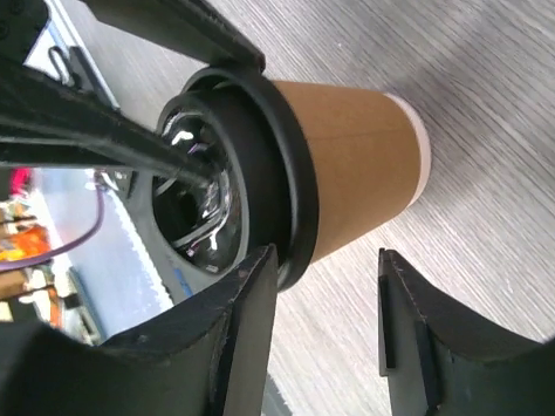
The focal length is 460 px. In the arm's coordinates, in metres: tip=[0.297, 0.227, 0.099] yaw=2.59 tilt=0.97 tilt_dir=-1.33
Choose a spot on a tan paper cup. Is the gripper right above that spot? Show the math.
Tan paper cup: at (361, 151)
Spot straight below the gripper: (463, 211)
Error right in the image: about -0.013 m
Error up in the image: about 0.031 m
Image right, in the arm's axes = (cos(yaw), sin(yaw)) = (cos(2.59), sin(2.59)) = (-0.852, 0.524)
Image up, in the arm's axes = (-sin(yaw), cos(yaw)) = (-0.524, -0.852)
Move = error right * image right + error up * image up = -0.013 * (-0.852, 0.524) + 0.031 * (-0.524, -0.852) = (-0.005, -0.033) m
Target = tip + move = (0.297, 0.227) + (-0.005, -0.033) = (0.292, 0.194) m
Length of the move = sqrt((-0.005)^2 + (-0.033)^2) = 0.033 m
Lined up (within 0.02 m)? 0.033 >= 0.02, so no
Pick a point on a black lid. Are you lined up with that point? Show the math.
Black lid: at (255, 174)
Spot straight below the gripper: (463, 211)
Error right in the image: about -0.015 m
Error up in the image: about 0.028 m
Image right, in the arm's axes = (cos(yaw), sin(yaw)) = (cos(2.59), sin(2.59)) = (-0.852, 0.524)
Image up, in the arm's axes = (-sin(yaw), cos(yaw)) = (-0.524, -0.852)
Move = error right * image right + error up * image up = -0.015 * (-0.852, 0.524) + 0.028 * (-0.524, -0.852) = (-0.002, -0.032) m
Target = tip + move = (0.297, 0.227) + (-0.002, -0.032) = (0.295, 0.195) m
Length of the move = sqrt((-0.002)^2 + (-0.032)^2) = 0.032 m
Lined up (within 0.02 m)? 0.032 >= 0.02, so no
